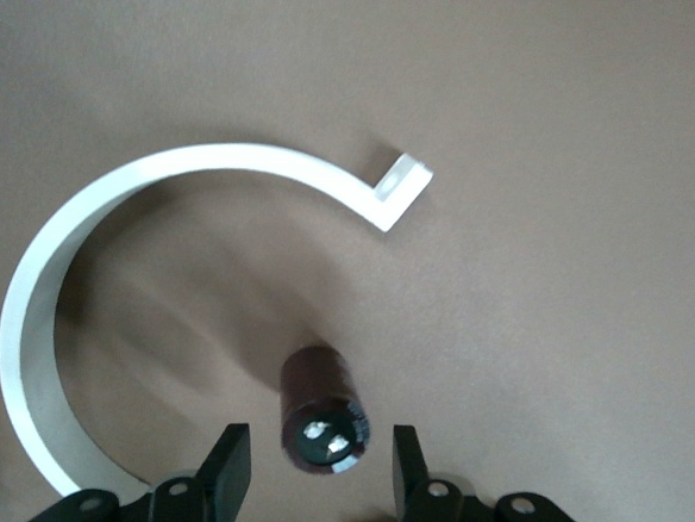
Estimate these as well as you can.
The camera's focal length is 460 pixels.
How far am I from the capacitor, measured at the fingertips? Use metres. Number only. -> 0.027
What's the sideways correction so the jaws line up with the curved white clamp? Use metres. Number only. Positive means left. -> +0.094
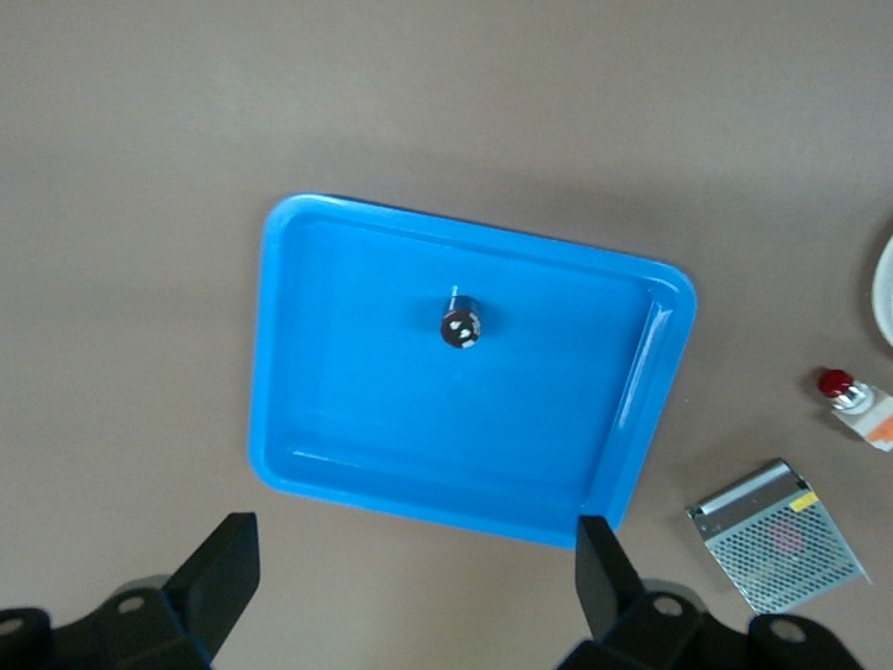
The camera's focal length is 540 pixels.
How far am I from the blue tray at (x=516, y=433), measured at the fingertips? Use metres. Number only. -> 0.326
